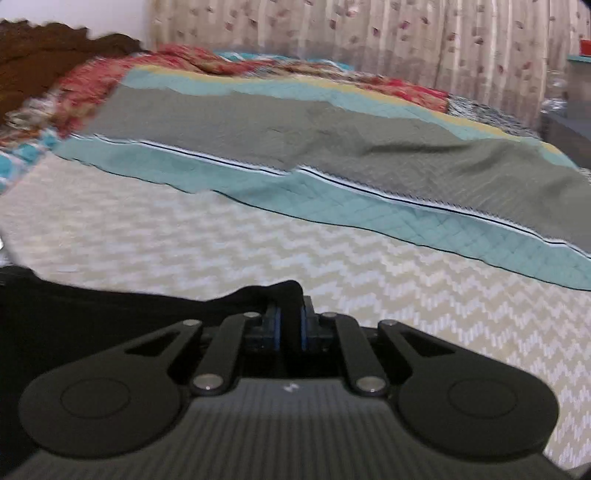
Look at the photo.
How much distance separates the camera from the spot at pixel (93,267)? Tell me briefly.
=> Somewhere near 19 cm.
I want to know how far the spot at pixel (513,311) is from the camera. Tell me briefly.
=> Close to 16 cm.
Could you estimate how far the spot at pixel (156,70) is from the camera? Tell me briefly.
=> Around 59 cm.
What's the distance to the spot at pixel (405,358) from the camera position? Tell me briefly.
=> Roughly 6 cm from the viewpoint.
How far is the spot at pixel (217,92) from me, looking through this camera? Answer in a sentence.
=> It's about 48 cm away.
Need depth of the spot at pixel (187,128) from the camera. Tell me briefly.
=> 44 cm or so.
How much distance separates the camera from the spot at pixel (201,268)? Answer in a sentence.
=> That's 20 cm.
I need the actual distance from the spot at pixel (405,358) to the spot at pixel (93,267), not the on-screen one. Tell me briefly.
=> roughly 24 cm
